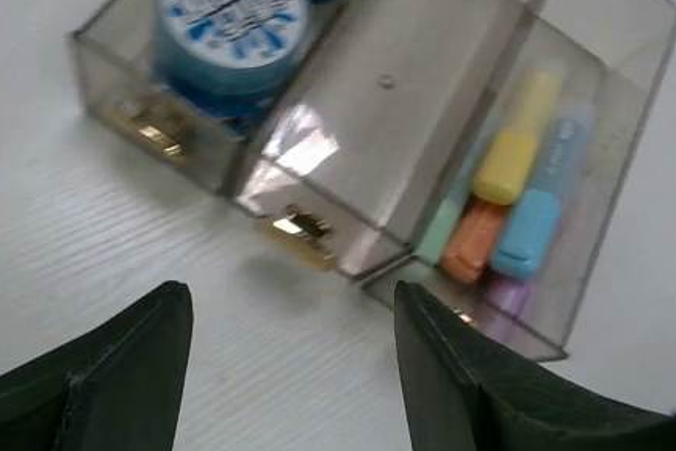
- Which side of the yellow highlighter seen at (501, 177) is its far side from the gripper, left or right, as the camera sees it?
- Right
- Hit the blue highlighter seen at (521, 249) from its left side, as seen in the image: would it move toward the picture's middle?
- No
